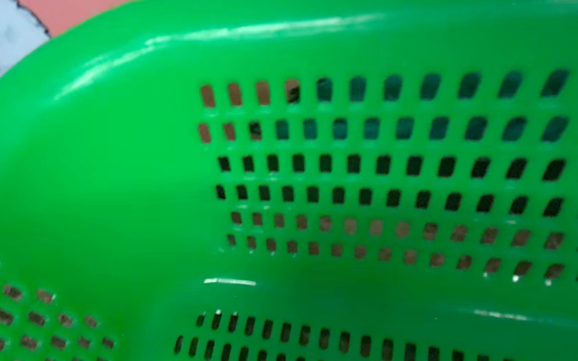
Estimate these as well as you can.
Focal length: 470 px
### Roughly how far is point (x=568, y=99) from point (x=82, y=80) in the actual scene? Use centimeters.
The distance is about 10.7 cm.

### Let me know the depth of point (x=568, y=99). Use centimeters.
It's about 11.9 cm away.

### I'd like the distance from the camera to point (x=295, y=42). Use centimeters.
11.6 cm from the camera.

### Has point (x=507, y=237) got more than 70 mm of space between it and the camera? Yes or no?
yes

